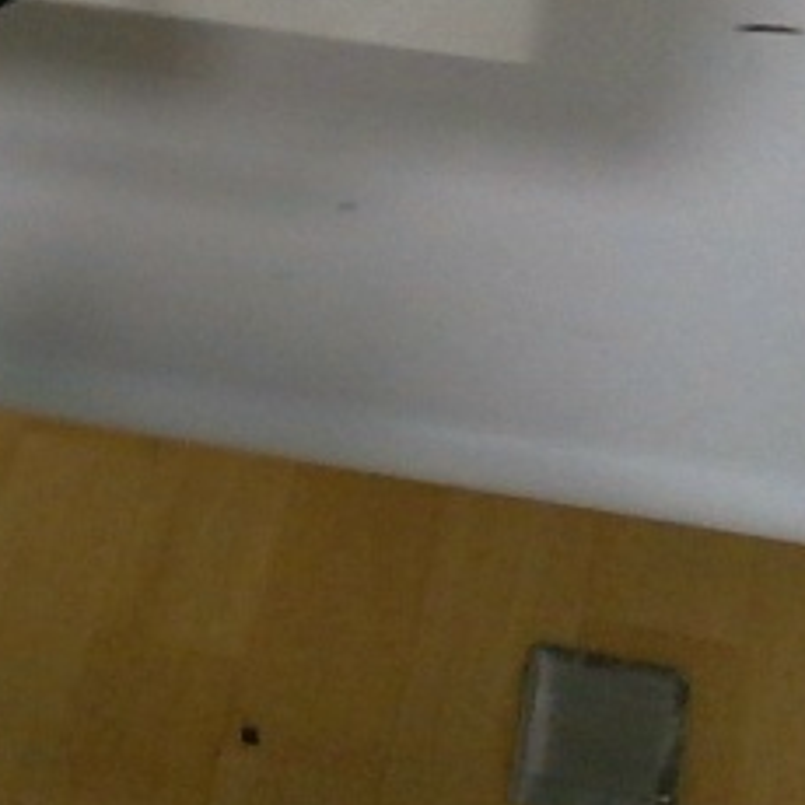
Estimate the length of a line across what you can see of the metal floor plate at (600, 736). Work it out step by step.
Real size: about 11.7 cm
Edge pixels: (521, 726), (679, 755)
Size in the image = sqrt((679 - 521)^2 + (755 - 726)^2) = 161 px
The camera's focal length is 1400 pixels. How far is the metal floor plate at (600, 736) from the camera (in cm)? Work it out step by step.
Distance = focal length * real size / size in the image = 1400 * 11.7 / 161 = 101.7 cm
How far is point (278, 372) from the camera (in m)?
0.35
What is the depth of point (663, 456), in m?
0.33
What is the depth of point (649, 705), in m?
1.05
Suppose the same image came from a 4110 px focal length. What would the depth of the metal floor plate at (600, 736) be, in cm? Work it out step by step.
Distance = focal length * real size / size in the image = 4110 * 11.7 / 161 = 298.7 cm
